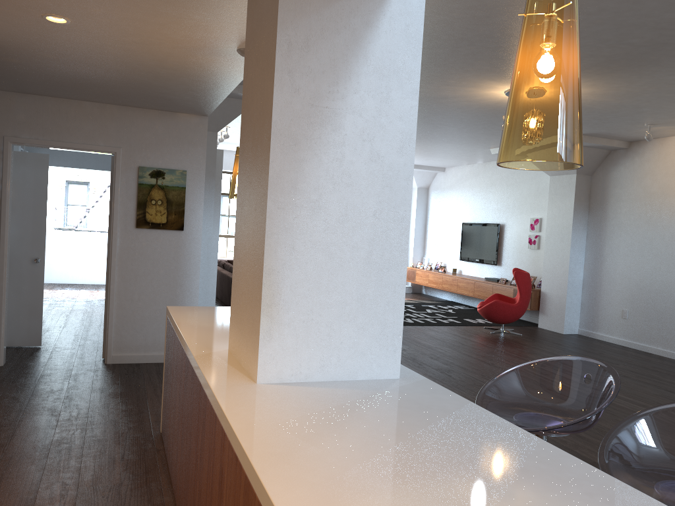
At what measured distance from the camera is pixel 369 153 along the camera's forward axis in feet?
7.56

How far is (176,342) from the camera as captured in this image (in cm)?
327

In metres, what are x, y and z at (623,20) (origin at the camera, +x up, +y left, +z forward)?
(1.58, -1.95, 3.97)

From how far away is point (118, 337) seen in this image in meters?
5.73

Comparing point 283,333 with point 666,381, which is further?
point 666,381

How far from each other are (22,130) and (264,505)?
5097 mm

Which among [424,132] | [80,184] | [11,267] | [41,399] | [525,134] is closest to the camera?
[525,134]

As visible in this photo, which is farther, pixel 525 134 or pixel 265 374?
pixel 265 374

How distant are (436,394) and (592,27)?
320 centimetres

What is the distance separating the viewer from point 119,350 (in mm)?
5739

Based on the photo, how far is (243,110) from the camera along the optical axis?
2667 mm

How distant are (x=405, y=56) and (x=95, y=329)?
622 centimetres

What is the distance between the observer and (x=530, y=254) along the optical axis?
34.7ft

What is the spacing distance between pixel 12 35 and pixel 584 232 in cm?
832

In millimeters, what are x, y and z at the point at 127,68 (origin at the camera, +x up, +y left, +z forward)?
(1313, 1496, 4166)

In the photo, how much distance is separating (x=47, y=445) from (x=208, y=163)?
423 centimetres

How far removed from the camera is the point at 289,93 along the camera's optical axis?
2174mm

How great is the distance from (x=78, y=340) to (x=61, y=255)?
5.74m

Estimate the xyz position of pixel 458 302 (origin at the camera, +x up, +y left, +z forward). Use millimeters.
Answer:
(-1065, -2624, 12680)

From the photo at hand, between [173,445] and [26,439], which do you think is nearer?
[173,445]

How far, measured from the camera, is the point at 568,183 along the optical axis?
934 centimetres

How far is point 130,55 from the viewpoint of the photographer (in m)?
3.82

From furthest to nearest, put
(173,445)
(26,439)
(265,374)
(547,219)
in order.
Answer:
(547,219)
(26,439)
(173,445)
(265,374)
